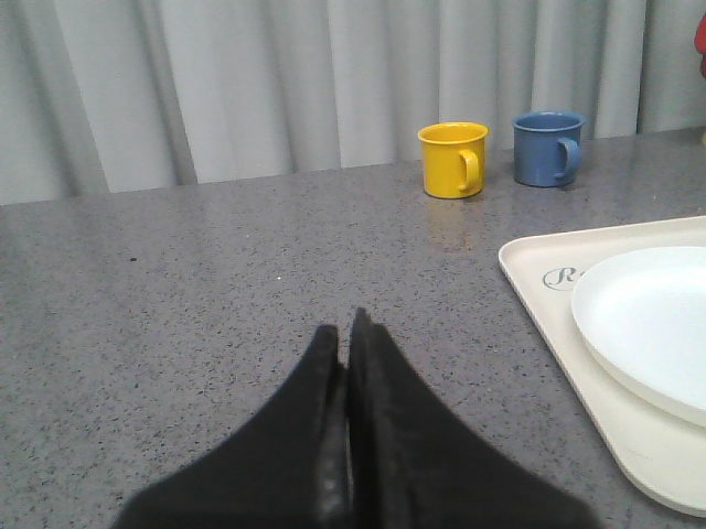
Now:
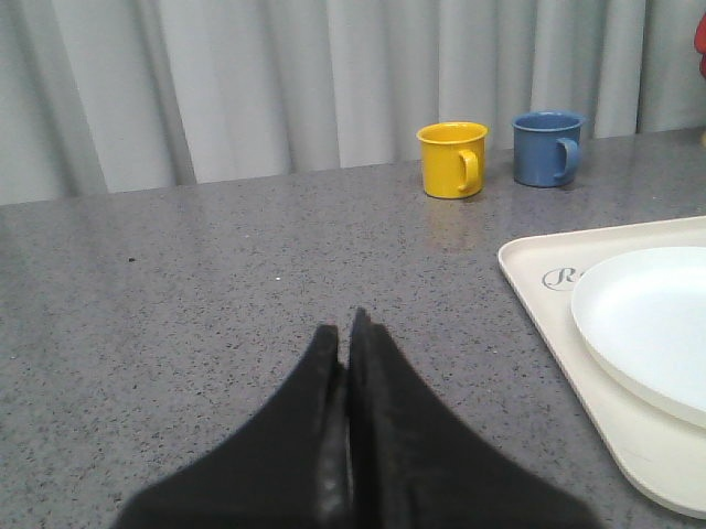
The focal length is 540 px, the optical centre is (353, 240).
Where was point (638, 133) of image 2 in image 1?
[638, 134]
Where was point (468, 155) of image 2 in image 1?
[468, 155]
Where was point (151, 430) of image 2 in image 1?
[153, 429]
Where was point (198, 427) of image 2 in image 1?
[199, 425]
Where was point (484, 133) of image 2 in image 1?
[485, 133]
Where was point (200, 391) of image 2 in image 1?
[201, 390]
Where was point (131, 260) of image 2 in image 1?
[133, 260]
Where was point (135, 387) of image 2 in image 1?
[136, 386]
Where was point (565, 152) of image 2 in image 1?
[565, 152]
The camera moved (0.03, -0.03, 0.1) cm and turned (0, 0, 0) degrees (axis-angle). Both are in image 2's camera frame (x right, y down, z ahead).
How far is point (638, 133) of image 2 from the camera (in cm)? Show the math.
In image 1: (638, 134)
Lens distortion: small
Corrected for the turn = (638, 134) rotated by (0, 0, 0) degrees = (638, 134)
Parallax in y = 134 − 133 = 1 px, too small to triangulate
Depth by eye ≈ 75.8 cm
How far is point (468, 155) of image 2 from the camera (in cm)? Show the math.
In image 1: (468, 155)
Lens distortion: small
Corrected for the turn = (468, 155) rotated by (0, 0, 0) degrees = (468, 155)
Parallax in x = 468 − 468 = 0 px, too small to triangulate
Depth by eye ≈ 57.8 cm
